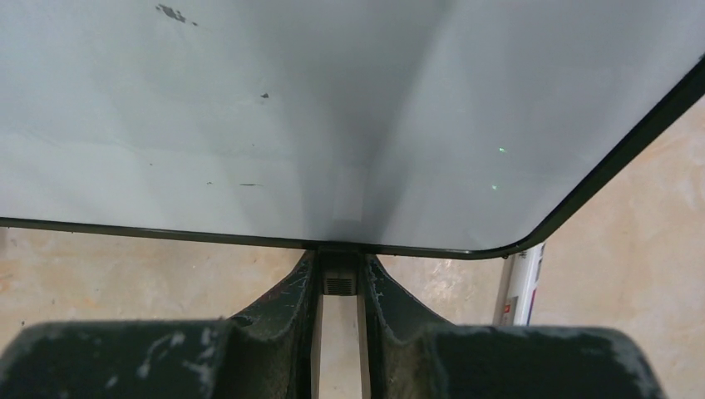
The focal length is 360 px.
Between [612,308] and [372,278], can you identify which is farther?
[612,308]

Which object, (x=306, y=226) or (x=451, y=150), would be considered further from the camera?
(x=306, y=226)

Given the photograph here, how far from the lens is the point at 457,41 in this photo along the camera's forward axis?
2.38 inches

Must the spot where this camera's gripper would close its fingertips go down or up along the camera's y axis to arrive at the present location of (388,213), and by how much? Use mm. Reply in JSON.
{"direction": "up", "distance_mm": 17}

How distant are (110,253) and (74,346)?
146mm

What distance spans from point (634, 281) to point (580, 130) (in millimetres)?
122

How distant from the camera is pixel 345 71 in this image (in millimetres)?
66

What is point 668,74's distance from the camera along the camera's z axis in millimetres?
64

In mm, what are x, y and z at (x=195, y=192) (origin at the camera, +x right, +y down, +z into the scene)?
(-43, -3, 99)

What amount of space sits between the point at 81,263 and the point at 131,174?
0.093 meters

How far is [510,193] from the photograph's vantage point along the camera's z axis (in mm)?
95

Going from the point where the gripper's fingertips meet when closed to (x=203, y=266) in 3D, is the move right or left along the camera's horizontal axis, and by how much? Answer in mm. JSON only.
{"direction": "left", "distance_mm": 61}

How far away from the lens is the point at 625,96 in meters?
0.068

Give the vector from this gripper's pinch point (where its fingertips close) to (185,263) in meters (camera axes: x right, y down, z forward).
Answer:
(-0.069, 0.006, 0.006)

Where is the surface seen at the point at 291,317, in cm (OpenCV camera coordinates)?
(-1.2, 2.3, 7.3)

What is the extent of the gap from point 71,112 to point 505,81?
0.089 metres

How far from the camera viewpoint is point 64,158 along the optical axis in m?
0.089

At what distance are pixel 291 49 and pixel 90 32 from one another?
34mm

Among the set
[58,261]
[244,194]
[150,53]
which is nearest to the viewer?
[150,53]

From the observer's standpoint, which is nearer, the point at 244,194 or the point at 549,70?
the point at 549,70

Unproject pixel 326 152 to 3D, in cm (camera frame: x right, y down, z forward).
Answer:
(-0.6, -1.1, 8.4)

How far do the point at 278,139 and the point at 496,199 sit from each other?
6.0cm

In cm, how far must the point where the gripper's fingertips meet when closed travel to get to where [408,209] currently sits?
5.4

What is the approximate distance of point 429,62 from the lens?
0.064 m

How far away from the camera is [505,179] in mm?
90

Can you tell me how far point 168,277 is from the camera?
156 millimetres

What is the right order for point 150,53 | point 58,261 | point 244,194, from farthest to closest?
1. point 58,261
2. point 244,194
3. point 150,53
